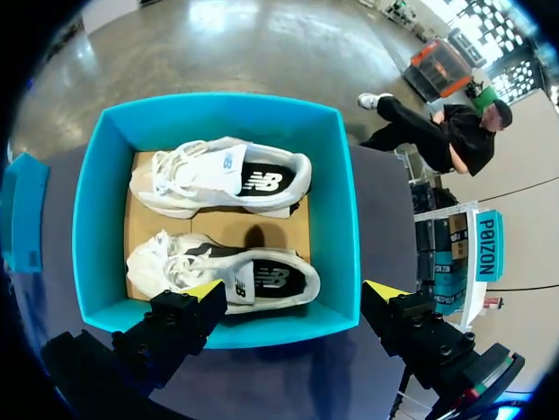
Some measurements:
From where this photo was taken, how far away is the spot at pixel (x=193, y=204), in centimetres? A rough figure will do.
Around 25 cm

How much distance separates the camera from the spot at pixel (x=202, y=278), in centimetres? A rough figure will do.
Around 20 cm

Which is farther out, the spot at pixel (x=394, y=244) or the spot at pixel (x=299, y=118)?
The spot at pixel (x=394, y=244)

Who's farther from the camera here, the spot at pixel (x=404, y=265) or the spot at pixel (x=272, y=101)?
The spot at pixel (x=404, y=265)

